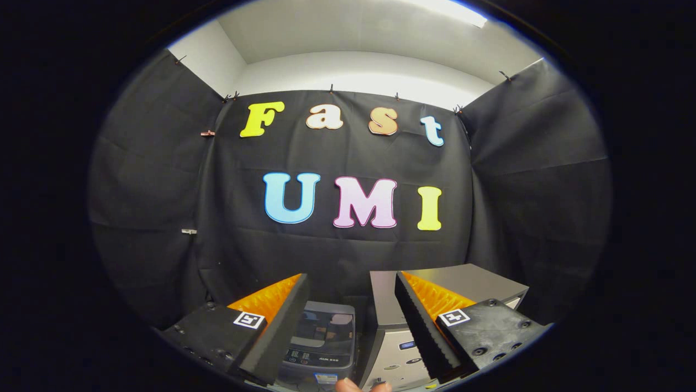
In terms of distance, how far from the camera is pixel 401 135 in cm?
110.1

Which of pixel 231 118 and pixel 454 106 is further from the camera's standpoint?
pixel 454 106

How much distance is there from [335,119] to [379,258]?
1.007 meters

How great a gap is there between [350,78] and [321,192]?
1118 millimetres

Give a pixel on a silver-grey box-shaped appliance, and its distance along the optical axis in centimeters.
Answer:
[447, 280], 36.6 centimeters

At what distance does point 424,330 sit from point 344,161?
3.326ft

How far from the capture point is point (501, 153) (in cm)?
71.7

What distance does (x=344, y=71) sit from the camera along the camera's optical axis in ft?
3.953

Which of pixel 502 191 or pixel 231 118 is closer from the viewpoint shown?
pixel 502 191

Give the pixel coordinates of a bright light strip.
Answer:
[436, 5]

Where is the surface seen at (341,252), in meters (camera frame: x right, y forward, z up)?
(-0.035, 0.918, -0.346)

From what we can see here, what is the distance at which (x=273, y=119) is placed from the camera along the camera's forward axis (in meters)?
1.032

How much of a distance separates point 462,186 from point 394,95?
3.029 feet

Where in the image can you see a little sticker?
(325, 378)

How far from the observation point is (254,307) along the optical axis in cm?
7.8

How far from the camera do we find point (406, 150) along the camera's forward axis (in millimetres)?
1082

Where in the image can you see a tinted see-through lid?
[325, 341]

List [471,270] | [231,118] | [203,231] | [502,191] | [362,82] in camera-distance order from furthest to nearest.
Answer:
[362,82] > [231,118] > [203,231] > [502,191] > [471,270]

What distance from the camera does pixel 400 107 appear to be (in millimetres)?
1154

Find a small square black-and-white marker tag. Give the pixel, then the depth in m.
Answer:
(249, 319), 0.057 m

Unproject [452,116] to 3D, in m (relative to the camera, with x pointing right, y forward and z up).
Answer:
(0.848, 1.168, 0.760)

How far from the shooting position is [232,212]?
2.894 feet
